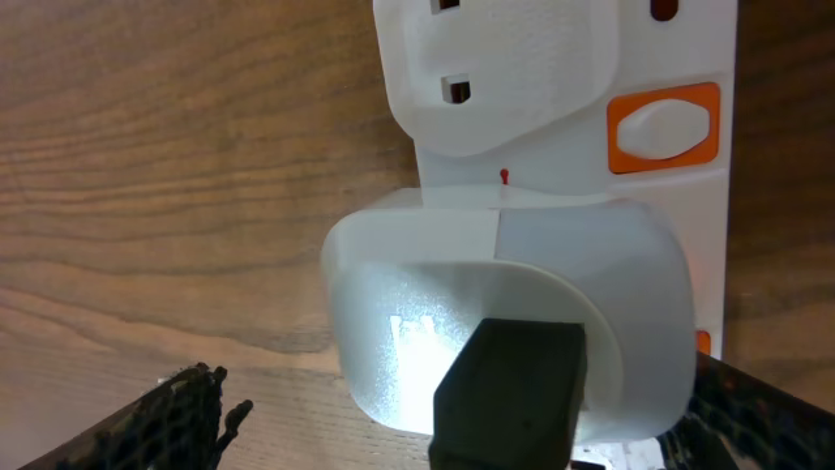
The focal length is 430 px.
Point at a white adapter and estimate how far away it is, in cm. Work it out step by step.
Pixel: (561, 97)
Endpoints: (366, 208), (726, 225)
Apparent size = √((726 - 366)² + (225 - 208)²) = 360 px
Real size ≈ 7.4 cm
Distance from the camera = focal length · real size / apparent size = 430 · 7.4 / 360 = 8.8 cm
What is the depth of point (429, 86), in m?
0.091
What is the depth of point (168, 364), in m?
0.211
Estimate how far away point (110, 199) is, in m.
0.188
